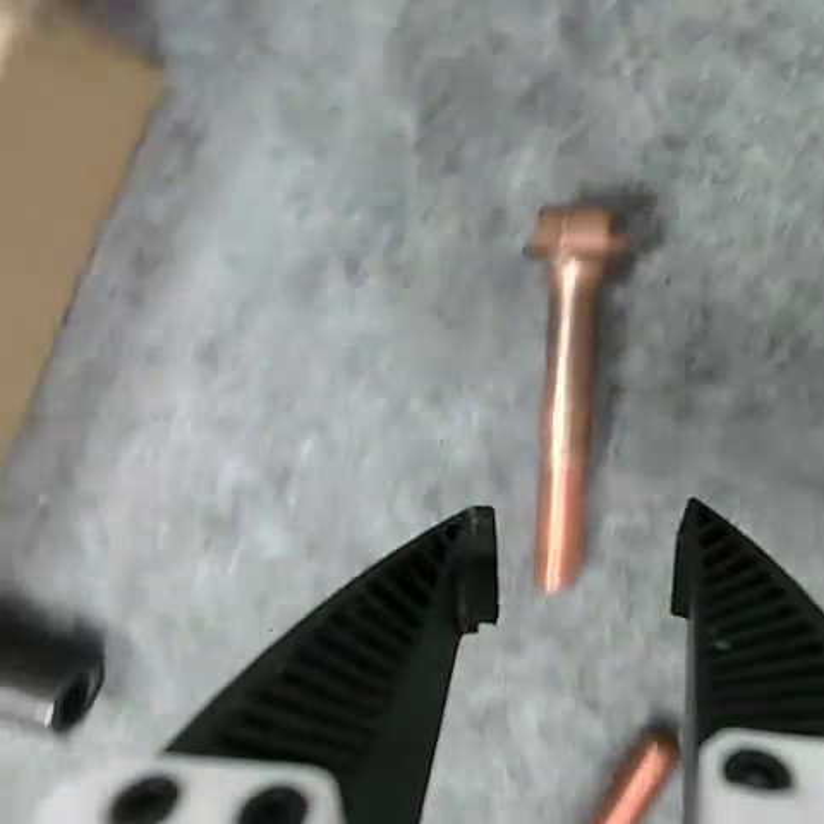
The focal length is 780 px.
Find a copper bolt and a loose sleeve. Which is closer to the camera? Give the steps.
Copper bolt: pixel (567, 404), depth: about 15.7 cm
Loose sleeve: pixel (43, 678), depth: about 18.1 cm
Depths: 15.7 < 18.1
Answer: copper bolt
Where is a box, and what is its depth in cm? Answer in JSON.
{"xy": [47, 206], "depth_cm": 14.6}
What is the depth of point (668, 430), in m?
0.160
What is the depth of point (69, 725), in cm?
18.4
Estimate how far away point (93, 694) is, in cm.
18.9
